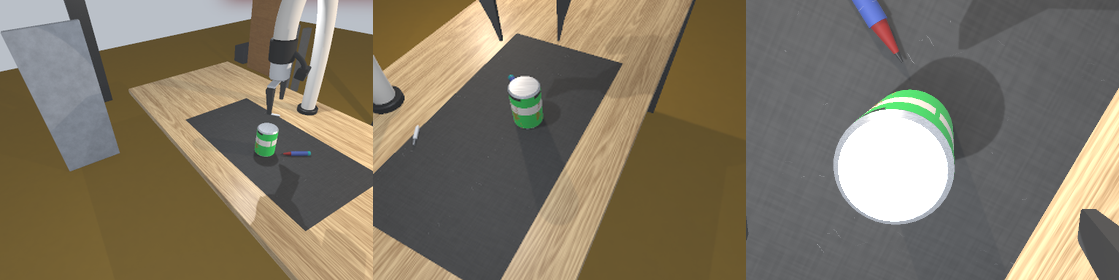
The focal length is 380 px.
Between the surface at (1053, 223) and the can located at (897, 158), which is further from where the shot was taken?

surface at (1053, 223)

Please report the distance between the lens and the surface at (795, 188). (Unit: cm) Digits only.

35.7

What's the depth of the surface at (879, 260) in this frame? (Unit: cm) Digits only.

37.1

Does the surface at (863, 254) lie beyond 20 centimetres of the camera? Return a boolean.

true

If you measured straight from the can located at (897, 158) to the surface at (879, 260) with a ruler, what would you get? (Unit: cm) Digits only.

17.7

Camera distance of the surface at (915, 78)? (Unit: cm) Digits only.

32.8

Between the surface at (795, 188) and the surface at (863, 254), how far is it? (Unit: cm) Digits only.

8.9

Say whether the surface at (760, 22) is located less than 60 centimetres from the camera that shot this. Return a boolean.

true

